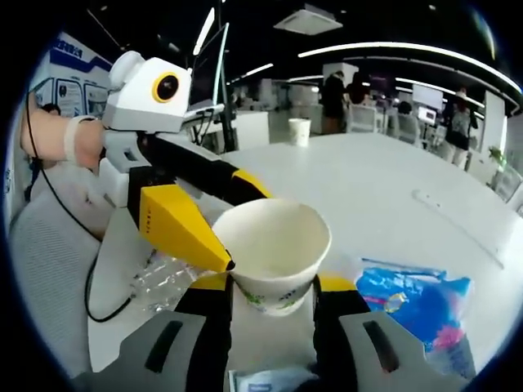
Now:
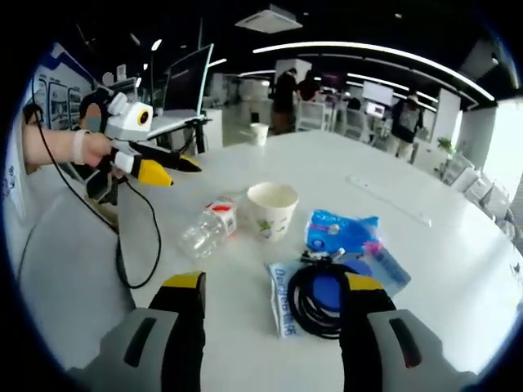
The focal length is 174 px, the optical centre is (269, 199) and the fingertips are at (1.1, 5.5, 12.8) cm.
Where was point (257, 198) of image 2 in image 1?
[244, 235]
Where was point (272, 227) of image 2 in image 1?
[264, 303]
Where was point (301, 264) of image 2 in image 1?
[309, 377]
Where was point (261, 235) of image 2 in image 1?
[250, 305]
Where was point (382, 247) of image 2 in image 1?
[463, 336]
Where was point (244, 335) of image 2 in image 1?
out of view
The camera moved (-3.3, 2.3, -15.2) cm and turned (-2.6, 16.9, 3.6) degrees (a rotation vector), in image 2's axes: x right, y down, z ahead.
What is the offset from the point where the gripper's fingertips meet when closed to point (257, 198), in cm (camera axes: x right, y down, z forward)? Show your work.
Same point in image 1: (244, 235)
Lens distortion: small
Without the rotation = (244, 235) rotated by (2.6, -16.9, -3.6) degrees = (190, 233)
Parallax in x = 190 - 257 = -67 px
Pixels from centre = 190 - 269 = -79 px
Depth = (focal length × move right - pixels from centre × move ahead) / parallax = (174 × (-3.3) - (-79) × (-15.2)) / (-67) = (-574.2 - 1200.8) / (-67) = -1775 / (-67) = 26.5 cm
Right of the camera = (x - centre x) × depth / focal length = (257 - 269) × 26.5 / 174 = -1.8 cm
Down from the camera = (y - centre y) × depth / focal length = (198 - 199) × 26.5 / 174 = -0.2 cm
From the fingertips = (right, down, depth) - fingertips = (-1.8, -0.2, 26.5) - (1.1, 5.5, 12.8) = (-2.9, -5.7, 13.7) cm
Between the fingers? no
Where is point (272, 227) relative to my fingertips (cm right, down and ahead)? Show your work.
Same point in image 1: (264, 303)
Lens distortion: too large to triangulate
Estimated depth ≈ 25.0 cm
Right of the camera = (x - centre x) × depth / focal length = (272 - 269) × 25.0 / 174 = 0.4 cm
Down from the camera = (y - centre y) × depth / focal length = (227 - 199) × 25.0 / 174 = 4.0 cm
From the fingertips = (right, down, depth) - fingertips = (0.4, 4.0, 25.0) - (1.1, 5.5, 12.8) = (-0.7, -1.5, 12.2) cm
Between the fingers? no
